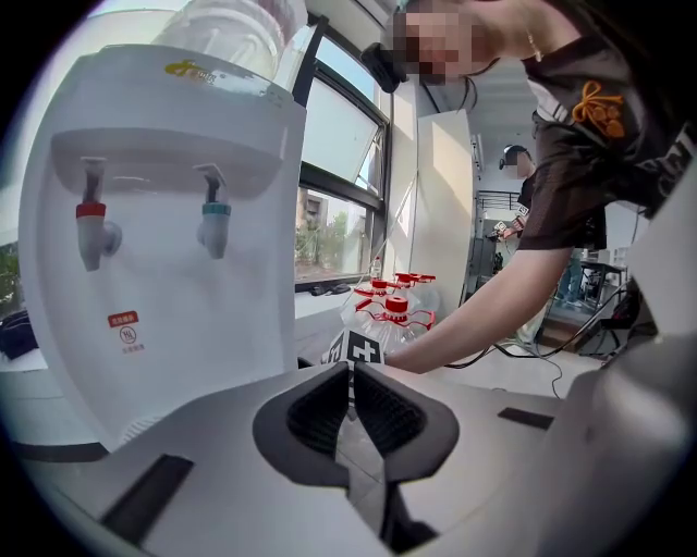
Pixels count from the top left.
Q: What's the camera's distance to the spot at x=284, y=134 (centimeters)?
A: around 14.6 cm
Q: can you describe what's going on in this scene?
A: a gripper is in front of a white water dispenser beside a window, in a bright room. a person in a dark top is leaning over and reaching down near some clear bottles with red tops. another person in a cap is standing further back.
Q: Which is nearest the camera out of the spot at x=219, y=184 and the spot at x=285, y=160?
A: the spot at x=219, y=184
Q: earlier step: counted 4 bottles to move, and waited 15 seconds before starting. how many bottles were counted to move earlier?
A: 4 bottles were counted.
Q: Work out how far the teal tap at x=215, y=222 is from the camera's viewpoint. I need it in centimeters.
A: around 11.1 cm
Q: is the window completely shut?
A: no, one of its panes is tilted open.
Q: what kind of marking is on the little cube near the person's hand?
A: a black and white blocky pattern
